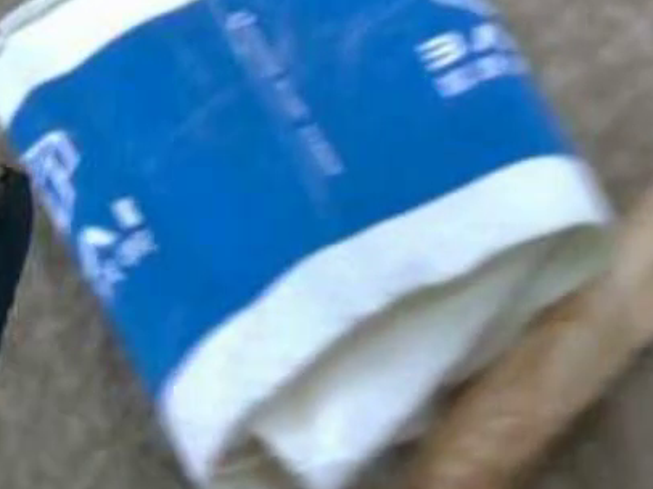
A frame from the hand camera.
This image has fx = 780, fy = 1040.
> Out of pixel (574, 42) and the crushed blue-white paper cup located at (290, 158), which is closer in? Use a full sentence.
Pixel (574, 42) and the crushed blue-white paper cup located at (290, 158) differ in depth, and the closer of them is the crushed blue-white paper cup located at (290, 158).
> From the camera, how far is pixel (279, 82)? Report lengths in centimeters. Tell me briefly.
The scene depth at pixel (279, 82) is 15.1cm.
> ok so pixel (583, 105) and pixel (523, 174), which one is further away from the camera in this shot
Use a full sentence.
Of pixel (583, 105) and pixel (523, 174), the one farther from the camera is pixel (583, 105).
> Under 6.2cm from the camera, pixel (465, 189)?
No.
> Please tell me whether pixel (607, 309) or pixel (316, 423) is farther from the camera. Use a full sentence.
Between pixel (607, 309) and pixel (316, 423), the one lying at greater depth is pixel (607, 309).
> Can you measure pixel (583, 105) to the crushed blue-white paper cup located at (290, 158)? Report lengths in centimeters. Use a full sentence.
The vector from pixel (583, 105) to the crushed blue-white paper cup located at (290, 158) has a length of 7.9cm.
